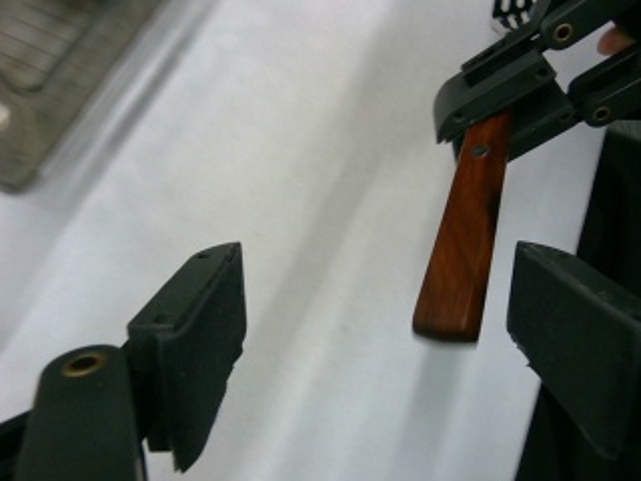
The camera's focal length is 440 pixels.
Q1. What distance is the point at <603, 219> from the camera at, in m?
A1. 0.266 meters.

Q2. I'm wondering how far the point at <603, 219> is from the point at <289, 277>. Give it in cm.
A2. 20.8 centimeters.

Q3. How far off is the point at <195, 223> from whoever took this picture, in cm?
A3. 20.2 centimeters.

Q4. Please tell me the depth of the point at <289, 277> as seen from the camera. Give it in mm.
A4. 196 millimeters.

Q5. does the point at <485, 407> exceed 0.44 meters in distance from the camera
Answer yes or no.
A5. No.

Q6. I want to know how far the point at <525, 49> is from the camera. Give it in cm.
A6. 13.5 centimeters.

